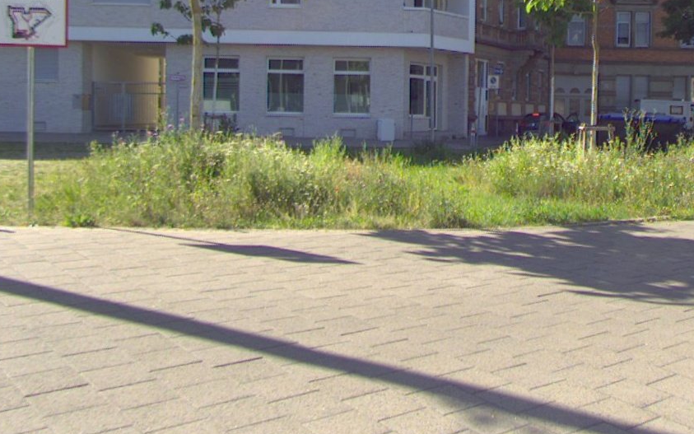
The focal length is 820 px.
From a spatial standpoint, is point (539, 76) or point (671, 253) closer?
point (671, 253)

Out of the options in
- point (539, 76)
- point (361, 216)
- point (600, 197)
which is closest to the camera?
point (361, 216)

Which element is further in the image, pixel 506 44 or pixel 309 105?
pixel 506 44

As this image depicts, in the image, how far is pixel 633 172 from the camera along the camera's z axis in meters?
11.7

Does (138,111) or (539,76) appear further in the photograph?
(539,76)

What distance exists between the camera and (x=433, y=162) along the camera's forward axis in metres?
19.2

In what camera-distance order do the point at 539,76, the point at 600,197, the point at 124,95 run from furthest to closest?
the point at 539,76 > the point at 124,95 > the point at 600,197

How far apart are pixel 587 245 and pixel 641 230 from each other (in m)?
1.44

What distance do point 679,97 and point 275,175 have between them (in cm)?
3926

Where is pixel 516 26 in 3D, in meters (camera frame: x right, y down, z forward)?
(8.87, -9.53, 41.37)

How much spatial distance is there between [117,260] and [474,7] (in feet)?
103

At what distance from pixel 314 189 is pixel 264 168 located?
2.22 ft

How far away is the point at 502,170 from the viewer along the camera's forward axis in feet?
42.9

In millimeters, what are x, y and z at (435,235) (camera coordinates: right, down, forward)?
(938, 181, 8529)

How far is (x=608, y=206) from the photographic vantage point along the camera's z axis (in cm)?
1072

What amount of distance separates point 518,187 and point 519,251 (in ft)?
16.8

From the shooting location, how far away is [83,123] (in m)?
35.8

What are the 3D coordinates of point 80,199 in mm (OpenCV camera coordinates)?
(-3122, -228, 10145)

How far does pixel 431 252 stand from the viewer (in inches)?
299

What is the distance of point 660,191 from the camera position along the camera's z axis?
11281 millimetres

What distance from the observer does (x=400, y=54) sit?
3405cm

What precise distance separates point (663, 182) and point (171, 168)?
23.1 feet

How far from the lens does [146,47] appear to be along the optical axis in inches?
1498
